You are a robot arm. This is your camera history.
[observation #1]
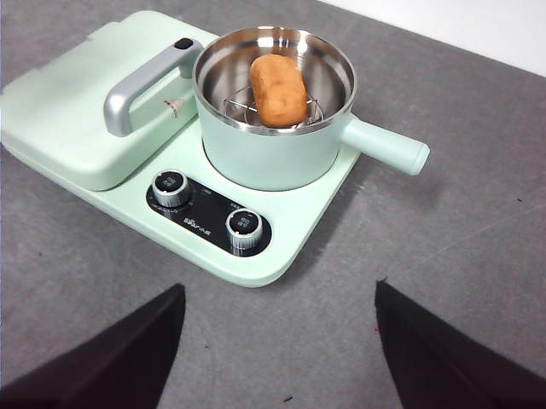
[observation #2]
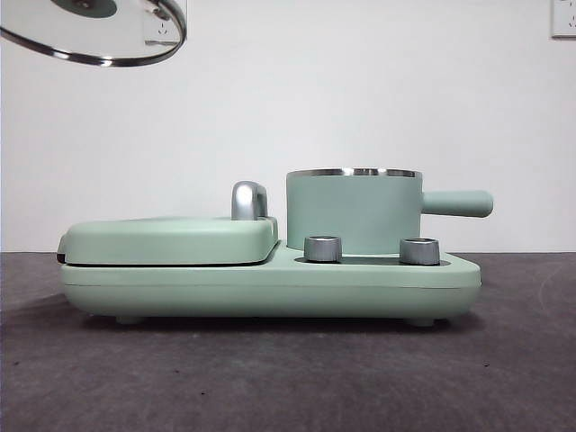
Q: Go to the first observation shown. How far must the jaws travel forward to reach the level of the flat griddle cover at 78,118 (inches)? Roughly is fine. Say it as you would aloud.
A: eleven inches
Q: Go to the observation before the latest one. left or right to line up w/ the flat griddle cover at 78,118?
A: left
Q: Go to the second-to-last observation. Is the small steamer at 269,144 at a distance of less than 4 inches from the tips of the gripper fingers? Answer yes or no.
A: no
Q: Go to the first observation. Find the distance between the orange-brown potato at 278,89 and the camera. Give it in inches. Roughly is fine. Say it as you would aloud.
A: fourteen inches
